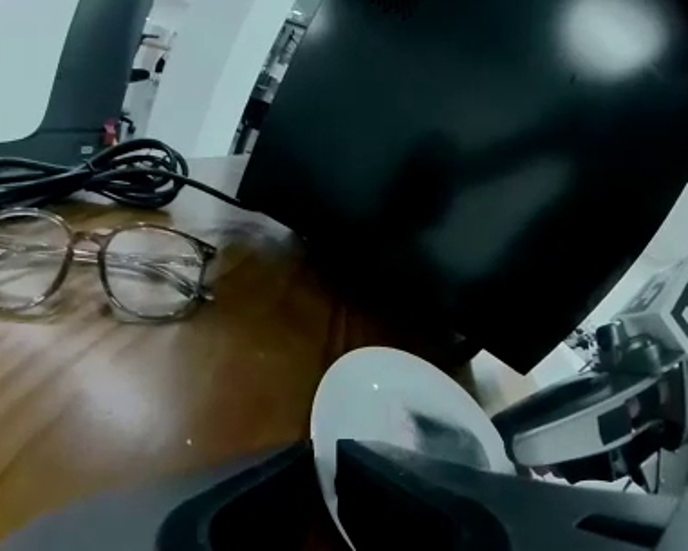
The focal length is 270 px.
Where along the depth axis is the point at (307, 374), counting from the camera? Estimated at 185 millimetres.
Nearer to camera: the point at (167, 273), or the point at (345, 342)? The closer one is the point at (167, 273).
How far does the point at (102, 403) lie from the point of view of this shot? I'd say 97 millimetres.
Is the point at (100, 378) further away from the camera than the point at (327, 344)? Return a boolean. false
